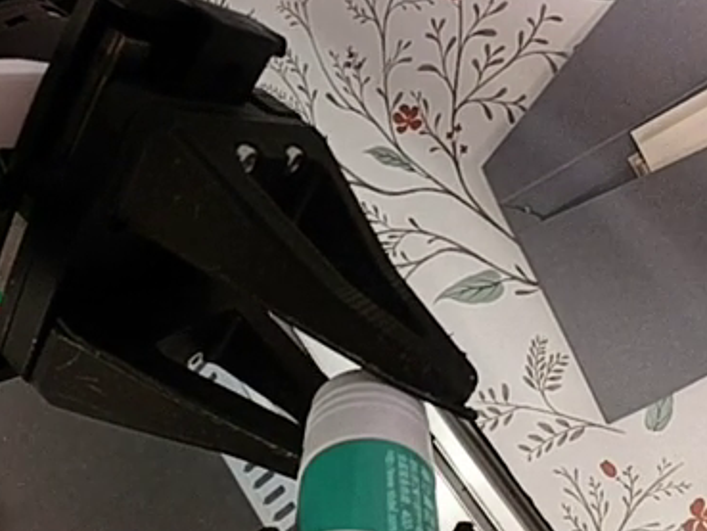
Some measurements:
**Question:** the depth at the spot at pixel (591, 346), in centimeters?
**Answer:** 26.8cm

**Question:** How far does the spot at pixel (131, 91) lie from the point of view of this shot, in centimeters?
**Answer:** 11.3cm

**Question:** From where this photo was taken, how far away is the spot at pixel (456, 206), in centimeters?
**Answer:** 30.8cm

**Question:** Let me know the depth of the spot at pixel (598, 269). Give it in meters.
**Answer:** 0.265m

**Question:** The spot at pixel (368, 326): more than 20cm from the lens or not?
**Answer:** No

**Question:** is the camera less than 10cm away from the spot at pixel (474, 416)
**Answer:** No

